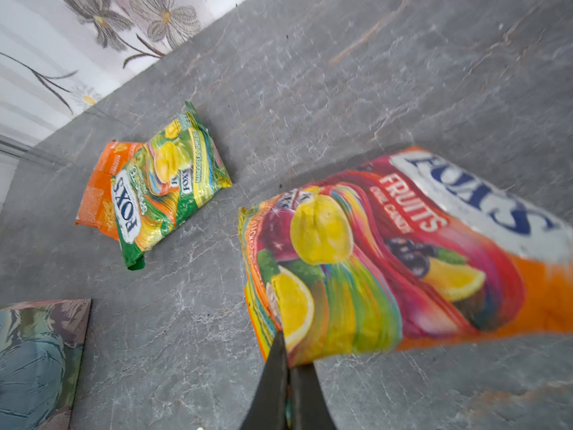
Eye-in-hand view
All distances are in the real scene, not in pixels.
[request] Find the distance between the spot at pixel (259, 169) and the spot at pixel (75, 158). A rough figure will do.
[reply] Close to 445 millimeters.
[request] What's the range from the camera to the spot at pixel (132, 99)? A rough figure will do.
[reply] Approximately 424 millimeters.
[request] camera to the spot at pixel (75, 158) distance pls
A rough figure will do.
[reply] Looks like 470 millimeters.
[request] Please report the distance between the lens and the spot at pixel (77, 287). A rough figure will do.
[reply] Approximately 349 millimeters.
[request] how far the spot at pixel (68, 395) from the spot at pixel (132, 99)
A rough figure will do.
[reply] Roughly 407 millimeters.
